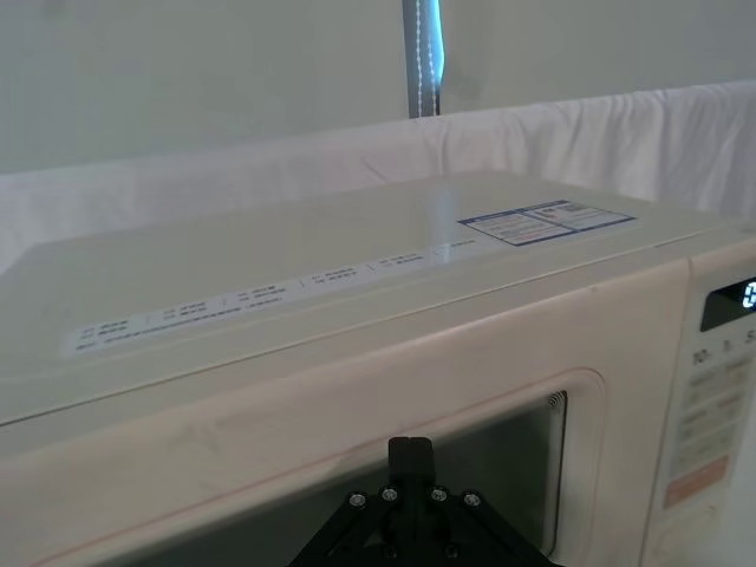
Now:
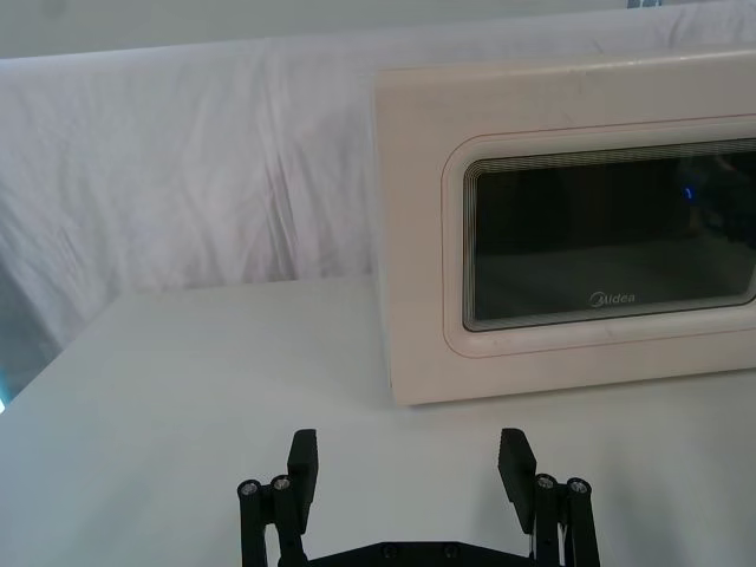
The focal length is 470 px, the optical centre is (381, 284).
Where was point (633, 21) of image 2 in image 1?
[405, 136]
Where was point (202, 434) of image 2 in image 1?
out of view
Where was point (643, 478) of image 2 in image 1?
out of view
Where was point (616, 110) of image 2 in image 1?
[295, 449]
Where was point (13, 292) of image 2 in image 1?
out of view
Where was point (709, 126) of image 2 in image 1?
[446, 422]
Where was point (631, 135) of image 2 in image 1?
[333, 467]
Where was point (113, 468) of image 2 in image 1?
out of view
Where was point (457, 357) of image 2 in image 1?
out of view
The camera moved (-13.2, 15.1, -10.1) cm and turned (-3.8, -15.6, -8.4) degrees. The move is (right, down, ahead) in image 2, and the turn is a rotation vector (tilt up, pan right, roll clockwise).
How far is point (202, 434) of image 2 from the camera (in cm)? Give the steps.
In image 1: out of view, so can't triangulate
Depth by eye ~ 37.8 cm
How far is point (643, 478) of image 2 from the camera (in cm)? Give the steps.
In image 1: out of view, so can't triangulate
Depth by eye ~ 30.1 cm
